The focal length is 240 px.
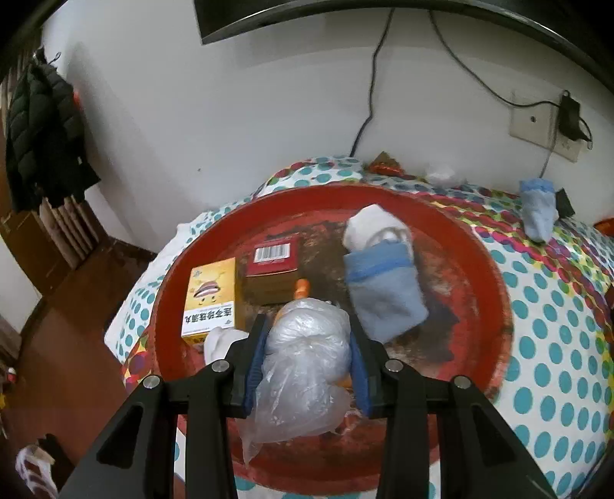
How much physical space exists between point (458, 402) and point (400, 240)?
0.17 metres

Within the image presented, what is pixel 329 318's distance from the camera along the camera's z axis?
0.10m

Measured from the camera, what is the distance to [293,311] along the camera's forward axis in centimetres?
10.3

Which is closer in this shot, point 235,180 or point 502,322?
point 502,322

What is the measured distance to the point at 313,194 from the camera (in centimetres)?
31.4

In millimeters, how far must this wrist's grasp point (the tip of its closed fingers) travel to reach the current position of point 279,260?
80

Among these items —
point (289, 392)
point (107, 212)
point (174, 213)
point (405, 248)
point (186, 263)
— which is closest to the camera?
point (289, 392)

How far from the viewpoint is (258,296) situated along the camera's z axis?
0.694ft

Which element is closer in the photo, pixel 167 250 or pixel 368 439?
pixel 368 439

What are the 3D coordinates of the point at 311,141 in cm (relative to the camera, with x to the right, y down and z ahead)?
(0.9, -23.7, 43.0)

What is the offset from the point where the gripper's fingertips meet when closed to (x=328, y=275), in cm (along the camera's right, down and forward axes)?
(2.3, -1.9, 10.9)

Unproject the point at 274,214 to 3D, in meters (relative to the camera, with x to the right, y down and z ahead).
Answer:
(-0.043, -0.062, 0.316)

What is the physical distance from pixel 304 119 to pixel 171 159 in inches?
19.15

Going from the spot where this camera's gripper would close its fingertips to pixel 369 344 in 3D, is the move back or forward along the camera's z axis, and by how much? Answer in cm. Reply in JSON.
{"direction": "back", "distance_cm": 4.1}

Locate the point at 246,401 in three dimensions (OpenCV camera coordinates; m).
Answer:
(-0.019, 0.045, 0.064)

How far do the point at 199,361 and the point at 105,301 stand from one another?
5.003 feet

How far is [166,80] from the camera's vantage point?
0.41 meters

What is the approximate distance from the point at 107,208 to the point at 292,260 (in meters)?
1.76

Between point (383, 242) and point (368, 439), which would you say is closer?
point (368, 439)

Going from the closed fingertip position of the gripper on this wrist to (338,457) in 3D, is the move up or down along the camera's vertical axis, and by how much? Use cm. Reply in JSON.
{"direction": "down", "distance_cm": 9.7}

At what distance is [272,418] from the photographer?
0.263 feet

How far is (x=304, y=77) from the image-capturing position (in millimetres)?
336

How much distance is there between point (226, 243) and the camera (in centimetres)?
29.1

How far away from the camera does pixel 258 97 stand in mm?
394

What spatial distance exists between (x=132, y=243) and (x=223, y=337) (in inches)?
67.27

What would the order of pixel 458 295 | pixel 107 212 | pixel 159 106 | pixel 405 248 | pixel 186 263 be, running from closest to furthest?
pixel 405 248 < pixel 458 295 < pixel 186 263 < pixel 159 106 < pixel 107 212

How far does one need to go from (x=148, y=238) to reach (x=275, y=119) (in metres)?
1.11
